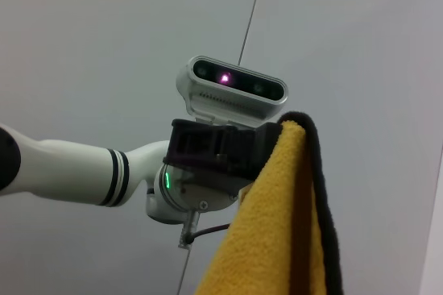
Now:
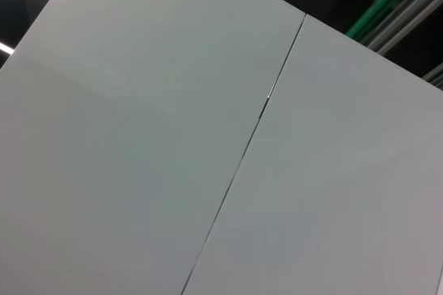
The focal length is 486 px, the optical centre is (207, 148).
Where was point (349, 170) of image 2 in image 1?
[351, 16]
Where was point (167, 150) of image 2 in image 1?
[173, 19]
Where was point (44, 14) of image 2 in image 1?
out of view
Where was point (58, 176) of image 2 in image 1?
[72, 58]
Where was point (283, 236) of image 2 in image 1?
[296, 88]
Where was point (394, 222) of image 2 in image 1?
[397, 60]
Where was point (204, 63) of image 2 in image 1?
out of view
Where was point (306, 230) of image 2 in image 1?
[317, 80]
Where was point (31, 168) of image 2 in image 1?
[44, 53]
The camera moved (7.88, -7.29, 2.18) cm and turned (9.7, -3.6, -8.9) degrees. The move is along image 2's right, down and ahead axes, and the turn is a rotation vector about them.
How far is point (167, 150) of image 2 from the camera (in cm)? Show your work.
In image 1: (173, 19)
Lens distortion: small
With the camera's turn undone = (173, 19) rotated by (-9.7, 3.6, 8.9) degrees = (218, 103)
Shift in x = 218 − 167 = 51 px
Pixels from centre = 218 − 207 = 11 px
Depth = (focal length × move right − pixels from centre × move ahead) ÷ shift = (486 × 7.88 − 11 × 2.18) ÷ 51 = (3829.68 − 23.98) ÷ 51 = 3805.7 ÷ 51 = 74.6 cm
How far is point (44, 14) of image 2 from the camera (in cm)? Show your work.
In image 1: out of view, so can't triangulate
Depth ≈ 75.6 cm
